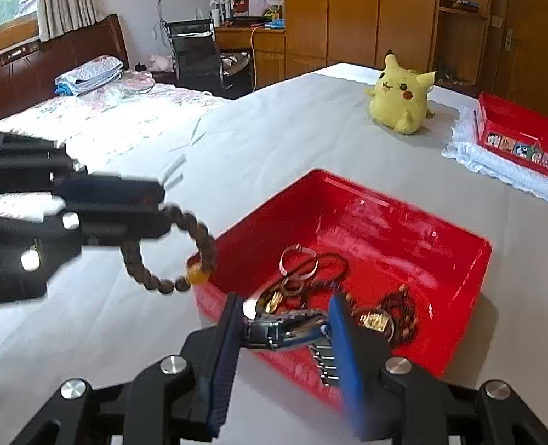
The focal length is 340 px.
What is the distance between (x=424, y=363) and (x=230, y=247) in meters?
0.237

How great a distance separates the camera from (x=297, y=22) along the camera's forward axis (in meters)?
2.134

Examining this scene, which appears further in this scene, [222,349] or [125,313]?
[125,313]

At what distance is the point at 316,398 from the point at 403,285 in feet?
0.539

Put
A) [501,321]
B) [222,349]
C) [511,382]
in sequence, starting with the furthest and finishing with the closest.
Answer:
1. [501,321]
2. [511,382]
3. [222,349]

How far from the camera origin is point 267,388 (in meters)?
0.282

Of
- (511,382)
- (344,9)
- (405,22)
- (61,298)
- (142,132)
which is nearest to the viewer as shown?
(511,382)

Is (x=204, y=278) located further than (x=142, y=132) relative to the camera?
No

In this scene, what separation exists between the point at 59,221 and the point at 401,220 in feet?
1.197

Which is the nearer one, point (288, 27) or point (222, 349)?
point (222, 349)

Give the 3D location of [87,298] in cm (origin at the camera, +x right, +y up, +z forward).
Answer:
(-23.0, -9.2, 36.1)

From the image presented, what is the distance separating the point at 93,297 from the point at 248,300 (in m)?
0.193

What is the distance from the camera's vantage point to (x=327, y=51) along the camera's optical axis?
2.139 meters

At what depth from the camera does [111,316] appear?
343 millimetres

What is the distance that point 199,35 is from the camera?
209.7 cm

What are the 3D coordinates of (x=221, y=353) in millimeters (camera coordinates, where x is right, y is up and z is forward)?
(-15, -36, 88)

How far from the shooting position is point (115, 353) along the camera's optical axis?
30.7 centimetres

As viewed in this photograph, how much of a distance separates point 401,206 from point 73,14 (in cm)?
270.4

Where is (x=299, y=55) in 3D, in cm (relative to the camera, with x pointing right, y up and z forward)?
(18.1, 125.1, 228.9)

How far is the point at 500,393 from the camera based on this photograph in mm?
60

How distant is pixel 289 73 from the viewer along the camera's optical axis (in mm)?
2433

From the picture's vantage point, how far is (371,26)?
184.3cm

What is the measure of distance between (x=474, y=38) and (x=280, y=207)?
2.182 metres
